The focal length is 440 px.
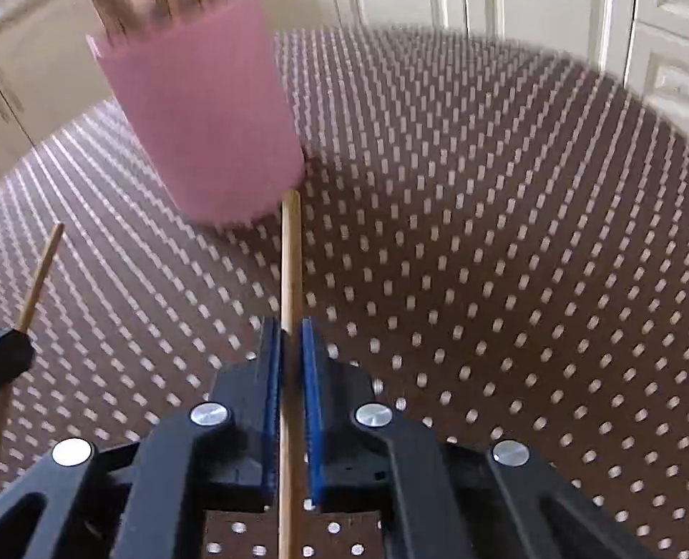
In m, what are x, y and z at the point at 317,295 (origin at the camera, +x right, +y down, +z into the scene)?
(-0.012, 0.007, 0.191)

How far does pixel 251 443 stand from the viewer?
7.8 cm

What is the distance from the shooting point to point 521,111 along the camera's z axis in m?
0.242

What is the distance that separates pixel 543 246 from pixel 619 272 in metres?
0.039

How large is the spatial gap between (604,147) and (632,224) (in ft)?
0.188

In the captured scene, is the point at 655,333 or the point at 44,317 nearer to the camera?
the point at 655,333

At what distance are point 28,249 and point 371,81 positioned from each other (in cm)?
26.5

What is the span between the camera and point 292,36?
0.357 meters

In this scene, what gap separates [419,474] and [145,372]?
0.148 m

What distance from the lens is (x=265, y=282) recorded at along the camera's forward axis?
0.653ft

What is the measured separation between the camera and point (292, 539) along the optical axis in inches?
3.92

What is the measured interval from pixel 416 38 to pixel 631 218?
225 millimetres

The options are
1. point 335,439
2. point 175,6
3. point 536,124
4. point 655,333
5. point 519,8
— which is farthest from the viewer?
point 519,8

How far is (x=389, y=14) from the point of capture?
1038 millimetres

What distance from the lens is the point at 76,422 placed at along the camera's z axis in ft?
0.541

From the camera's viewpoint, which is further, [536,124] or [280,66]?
[280,66]

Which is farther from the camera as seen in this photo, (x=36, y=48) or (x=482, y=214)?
(x=36, y=48)

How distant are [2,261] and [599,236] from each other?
0.356 meters

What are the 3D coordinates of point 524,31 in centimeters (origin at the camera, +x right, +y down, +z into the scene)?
(43.8, -55.1, 84.3)

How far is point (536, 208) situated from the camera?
0.653ft

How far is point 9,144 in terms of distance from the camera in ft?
2.898

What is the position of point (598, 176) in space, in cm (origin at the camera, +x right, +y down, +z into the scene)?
(13.7, -4.9, 20.3)

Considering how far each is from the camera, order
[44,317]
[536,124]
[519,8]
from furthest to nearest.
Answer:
[519,8]
[536,124]
[44,317]
